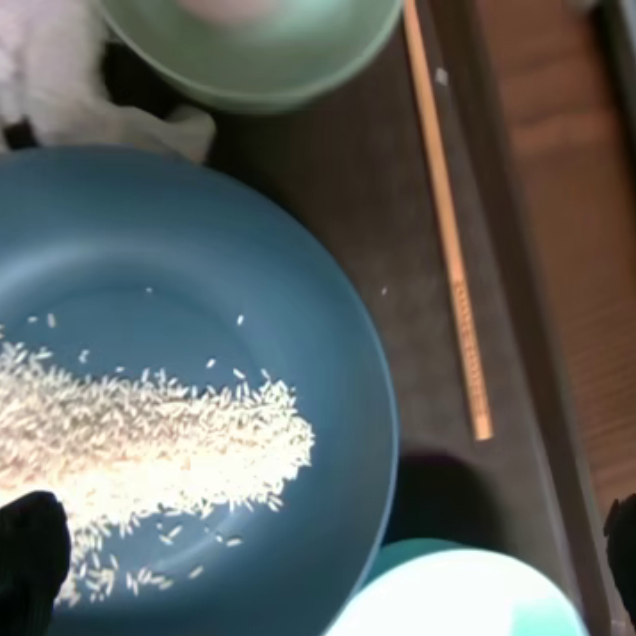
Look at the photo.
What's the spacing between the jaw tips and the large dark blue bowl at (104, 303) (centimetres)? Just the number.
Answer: 16.5
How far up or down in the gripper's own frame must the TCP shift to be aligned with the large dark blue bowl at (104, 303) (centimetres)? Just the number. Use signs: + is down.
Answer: 2.1
